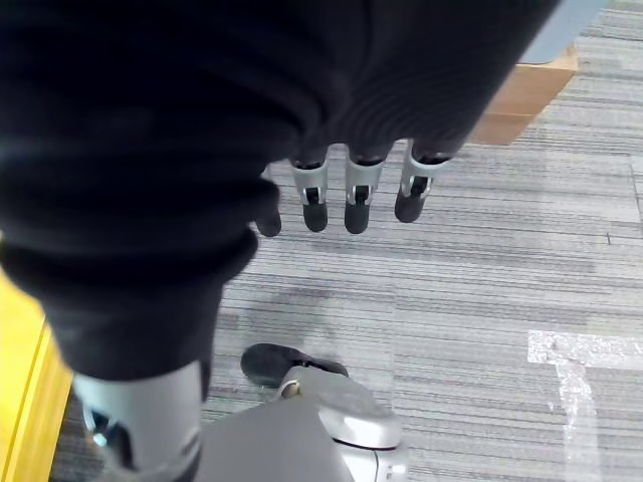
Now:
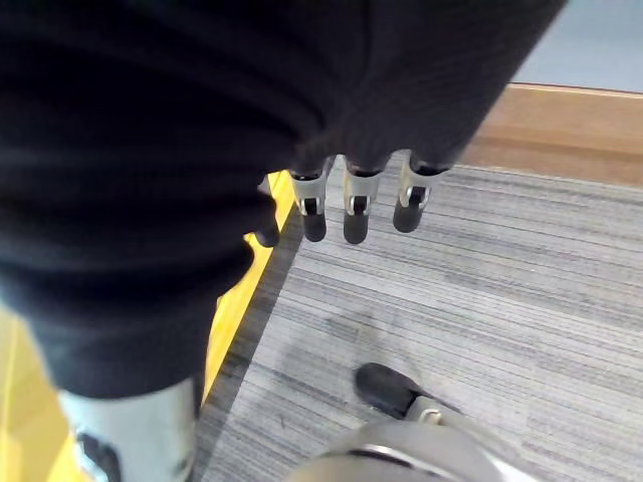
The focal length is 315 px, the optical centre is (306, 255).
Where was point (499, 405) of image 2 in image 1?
[371, 349]
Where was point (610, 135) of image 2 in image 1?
hidden
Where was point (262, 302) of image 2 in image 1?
hidden
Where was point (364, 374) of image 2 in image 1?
[248, 356]
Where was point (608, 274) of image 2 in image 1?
[439, 217]
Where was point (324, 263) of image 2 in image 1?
hidden
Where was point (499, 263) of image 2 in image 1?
hidden
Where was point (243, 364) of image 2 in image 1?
hidden
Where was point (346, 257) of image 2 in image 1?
hidden
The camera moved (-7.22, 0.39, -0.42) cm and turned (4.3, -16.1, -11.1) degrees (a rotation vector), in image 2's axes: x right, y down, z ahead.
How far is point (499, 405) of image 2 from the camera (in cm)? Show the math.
Same point in image 1: (371, 349)
Lens distortion: small
Without the rotation = (371, 349) rotated by (-4.3, 16.1, 11.1) degrees = (449, 408)
Disparity in x = 449 − 499 = -50 px
Pixels from centre = 449 − 306 = 143 px
Depth = (focal length × move right − pixels from centre × move ahead) ÷ disparity = (315 × (-7.22) − 143 × (-0.42)) ÷ (-50) = (-2274.3 − (-60.06)) ÷ (-50) = -2214.24 ÷ (-50) = 44.3 cm
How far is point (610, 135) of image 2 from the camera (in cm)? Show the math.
Same point in image 1: hidden, so can't triangulate
Depth by eye ≈ 44.4 cm
